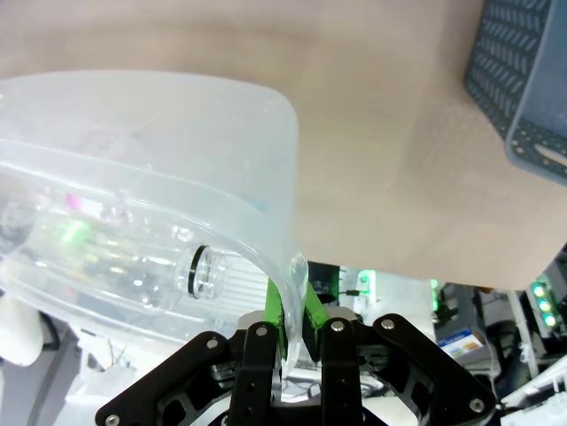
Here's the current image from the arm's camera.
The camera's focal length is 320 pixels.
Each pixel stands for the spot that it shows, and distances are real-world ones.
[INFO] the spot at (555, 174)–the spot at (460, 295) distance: 163.4 cm
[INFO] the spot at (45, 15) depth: 25.3 cm
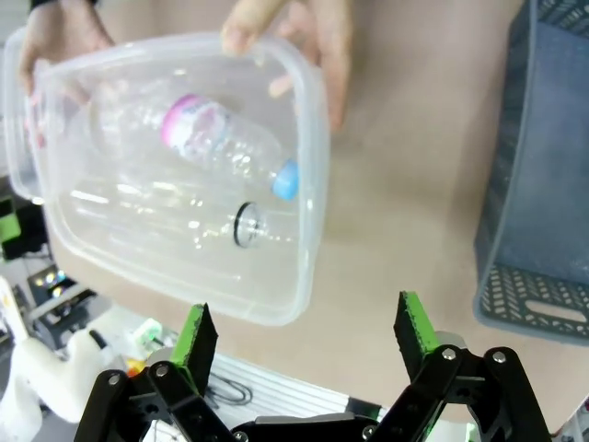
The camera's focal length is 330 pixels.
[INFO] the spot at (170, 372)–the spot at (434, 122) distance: 33.6 cm
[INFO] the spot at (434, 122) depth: 32.3 cm
